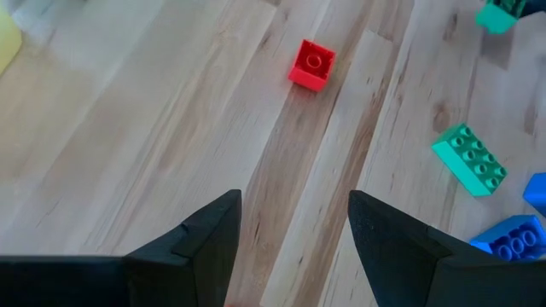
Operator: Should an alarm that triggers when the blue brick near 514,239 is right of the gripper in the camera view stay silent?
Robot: no
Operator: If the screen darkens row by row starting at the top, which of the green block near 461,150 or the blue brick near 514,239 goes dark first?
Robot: the green block
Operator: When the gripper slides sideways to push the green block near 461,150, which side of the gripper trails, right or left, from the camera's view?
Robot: left
